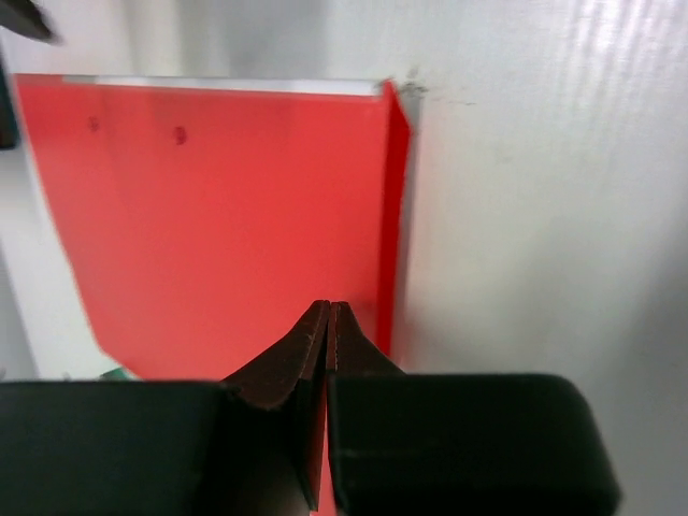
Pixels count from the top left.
Operator: Check: the red folder at (216, 215) nearer than 10 centimetres to camera?
Robot: No
Operator: How far is it from the red folder at (216, 215) over to point (343, 106)?
Robot: 9.2 centimetres
Operator: Any idea how far point (459, 239) is from point (625, 323)?
Robot: 5.4 centimetres
Operator: Find the difference in distance from the camera, point (459, 239) versus point (519, 39).
Robot: 2.9 centimetres
Operator: Of the two, point (212, 263) and point (625, 323), which is closest to the camera?
Robot: Point (625, 323)
Operator: So how far away from us is point (343, 106) in this picture?
Robot: 13.7 centimetres
